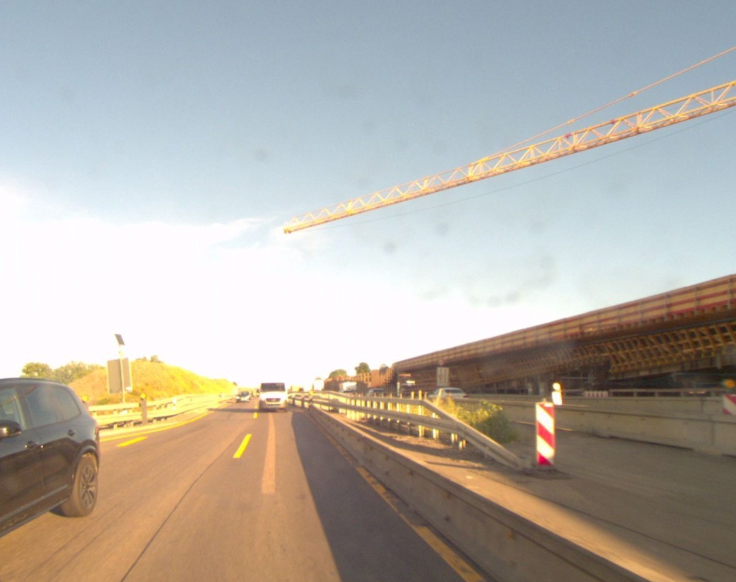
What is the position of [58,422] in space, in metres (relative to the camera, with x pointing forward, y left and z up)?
(5.69, 3.70, -1.51)

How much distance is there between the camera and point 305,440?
16170 mm

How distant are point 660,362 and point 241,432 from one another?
2617 cm

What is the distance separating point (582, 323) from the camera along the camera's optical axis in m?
37.8

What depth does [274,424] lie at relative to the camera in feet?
78.2

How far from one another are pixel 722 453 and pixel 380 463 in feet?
23.2

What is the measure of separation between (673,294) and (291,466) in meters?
25.8

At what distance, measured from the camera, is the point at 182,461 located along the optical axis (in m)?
11.7

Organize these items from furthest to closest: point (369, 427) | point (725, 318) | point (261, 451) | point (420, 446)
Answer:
point (725, 318) → point (369, 427) → point (420, 446) → point (261, 451)

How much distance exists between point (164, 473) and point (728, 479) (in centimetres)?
996

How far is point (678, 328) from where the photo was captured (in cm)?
3206

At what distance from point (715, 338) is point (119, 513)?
31490 millimetres

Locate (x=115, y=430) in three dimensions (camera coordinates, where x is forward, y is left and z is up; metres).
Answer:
(21.39, 11.19, -5.94)

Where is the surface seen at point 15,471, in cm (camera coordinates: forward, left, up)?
(425, 326, -161)

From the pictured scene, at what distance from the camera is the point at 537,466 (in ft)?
36.2

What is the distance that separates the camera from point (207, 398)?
43931mm

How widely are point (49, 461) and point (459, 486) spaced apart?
6364 millimetres

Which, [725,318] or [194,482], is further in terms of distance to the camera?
[725,318]

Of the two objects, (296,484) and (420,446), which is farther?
(420,446)

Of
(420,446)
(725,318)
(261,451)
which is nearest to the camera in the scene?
(261,451)

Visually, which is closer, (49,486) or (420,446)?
(49,486)

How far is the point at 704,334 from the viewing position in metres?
31.1

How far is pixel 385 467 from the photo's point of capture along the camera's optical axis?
7.95 m
